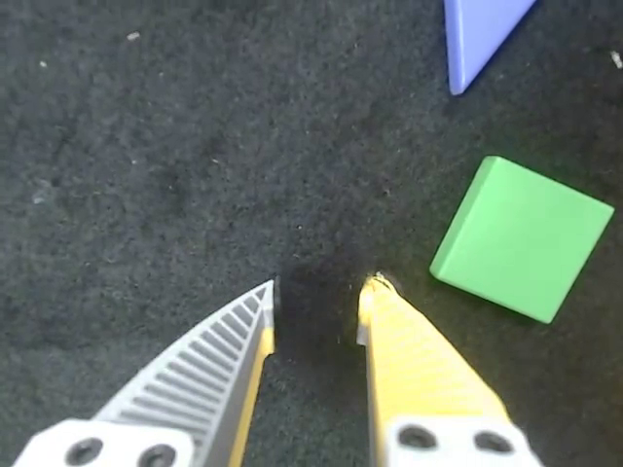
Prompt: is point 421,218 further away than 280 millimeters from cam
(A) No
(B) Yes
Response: A

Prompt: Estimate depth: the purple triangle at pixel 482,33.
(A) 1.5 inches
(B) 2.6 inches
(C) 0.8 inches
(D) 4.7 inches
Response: D

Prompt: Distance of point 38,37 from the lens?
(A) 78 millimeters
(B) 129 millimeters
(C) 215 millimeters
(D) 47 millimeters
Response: B

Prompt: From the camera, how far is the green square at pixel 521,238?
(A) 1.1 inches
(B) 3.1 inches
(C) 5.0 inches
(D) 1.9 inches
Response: C

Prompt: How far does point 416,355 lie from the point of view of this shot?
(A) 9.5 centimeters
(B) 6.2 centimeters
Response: A

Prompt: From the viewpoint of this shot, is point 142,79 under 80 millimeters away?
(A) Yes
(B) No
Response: B

